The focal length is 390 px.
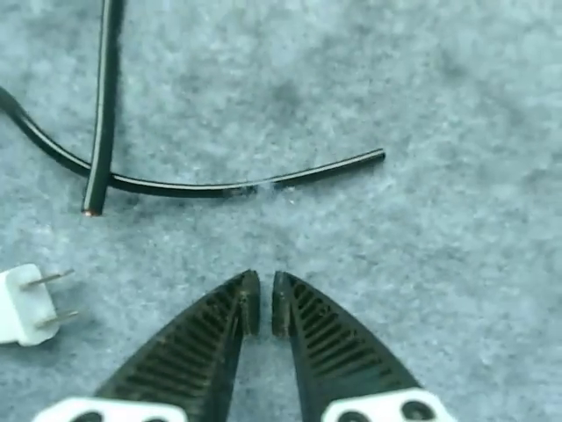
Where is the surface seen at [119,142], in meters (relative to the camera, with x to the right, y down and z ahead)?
(-0.052, -0.021, 0.121)

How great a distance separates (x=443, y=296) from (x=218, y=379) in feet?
0.23

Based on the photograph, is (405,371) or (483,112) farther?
(483,112)

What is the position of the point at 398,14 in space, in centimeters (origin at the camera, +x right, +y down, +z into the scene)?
(3.0, -5.6, 11.3)

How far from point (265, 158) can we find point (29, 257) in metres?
0.08

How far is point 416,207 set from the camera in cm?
11.7

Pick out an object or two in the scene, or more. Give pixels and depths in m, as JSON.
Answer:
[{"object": "loose white plug", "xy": [26, 303], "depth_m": 0.120}]

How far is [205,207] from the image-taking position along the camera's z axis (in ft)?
0.40

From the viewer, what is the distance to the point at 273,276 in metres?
0.12

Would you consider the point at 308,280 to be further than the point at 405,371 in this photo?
Yes

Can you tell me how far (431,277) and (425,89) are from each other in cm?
5.5

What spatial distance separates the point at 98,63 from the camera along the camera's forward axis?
0.12 m

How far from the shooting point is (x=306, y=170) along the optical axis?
0.383ft

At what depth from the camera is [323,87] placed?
0.12 meters

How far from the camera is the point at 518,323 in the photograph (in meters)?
0.12

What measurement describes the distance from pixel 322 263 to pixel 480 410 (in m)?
0.07

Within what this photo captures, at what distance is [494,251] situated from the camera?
116mm
